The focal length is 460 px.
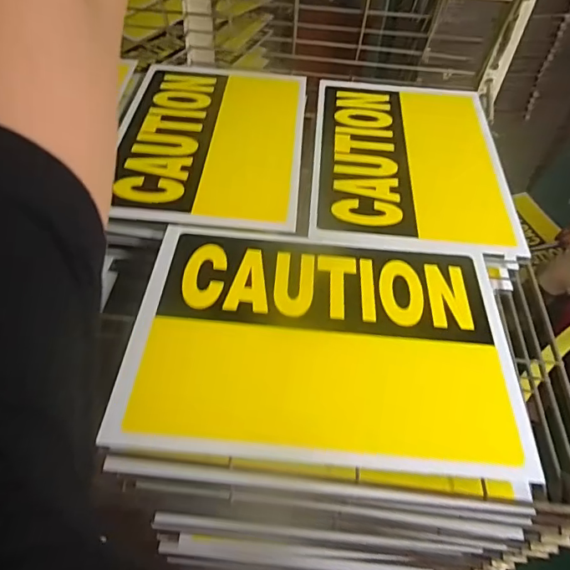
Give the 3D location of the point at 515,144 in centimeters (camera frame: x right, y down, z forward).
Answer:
(119.4, -73.0, 240.1)

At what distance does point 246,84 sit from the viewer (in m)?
0.722

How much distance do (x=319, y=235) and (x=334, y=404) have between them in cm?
19.8

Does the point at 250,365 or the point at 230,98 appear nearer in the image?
the point at 250,365

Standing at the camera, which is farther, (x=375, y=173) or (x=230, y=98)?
(x=230, y=98)

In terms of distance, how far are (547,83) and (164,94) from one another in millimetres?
2243

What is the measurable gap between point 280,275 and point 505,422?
24.8 cm

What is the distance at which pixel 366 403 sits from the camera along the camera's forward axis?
42.5 cm

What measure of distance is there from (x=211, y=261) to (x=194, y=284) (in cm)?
3.5

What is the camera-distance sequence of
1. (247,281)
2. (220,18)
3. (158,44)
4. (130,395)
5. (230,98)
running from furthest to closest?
(220,18) > (158,44) > (230,98) > (247,281) > (130,395)

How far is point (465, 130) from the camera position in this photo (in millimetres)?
666

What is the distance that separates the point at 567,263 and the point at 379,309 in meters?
1.419

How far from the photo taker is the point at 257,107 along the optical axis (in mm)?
686

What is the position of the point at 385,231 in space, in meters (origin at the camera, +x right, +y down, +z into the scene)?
(0.118, -0.062, 0.542)

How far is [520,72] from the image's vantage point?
1.673 meters

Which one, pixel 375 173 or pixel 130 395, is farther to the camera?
pixel 375 173

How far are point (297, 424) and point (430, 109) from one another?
0.530 metres

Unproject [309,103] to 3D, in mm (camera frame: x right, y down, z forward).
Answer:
(37, -274, 699)

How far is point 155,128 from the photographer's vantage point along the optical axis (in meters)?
0.639

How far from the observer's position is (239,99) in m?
0.696

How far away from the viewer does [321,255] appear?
50.9 centimetres

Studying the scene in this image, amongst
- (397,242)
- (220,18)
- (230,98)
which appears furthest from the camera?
(220,18)

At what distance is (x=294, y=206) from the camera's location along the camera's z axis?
0.561 metres
